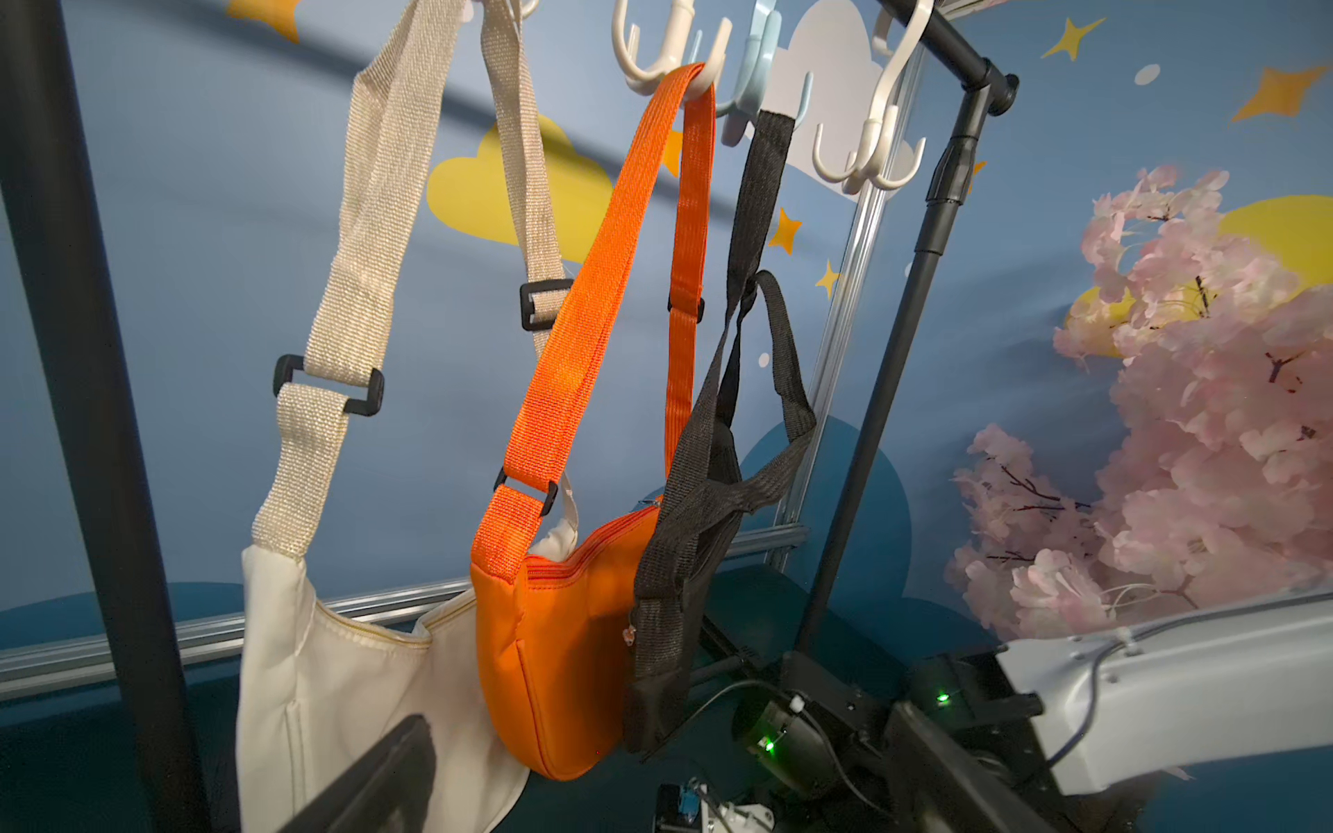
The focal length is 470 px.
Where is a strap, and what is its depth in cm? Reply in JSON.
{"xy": [552, 409], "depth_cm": 21.8}
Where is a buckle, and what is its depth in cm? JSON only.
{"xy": [289, 362], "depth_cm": 17.9}
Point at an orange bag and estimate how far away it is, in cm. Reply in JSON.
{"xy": [552, 611], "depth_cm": 26.1}
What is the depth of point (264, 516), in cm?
17.6
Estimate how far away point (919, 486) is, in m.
0.785
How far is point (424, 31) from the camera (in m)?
0.172
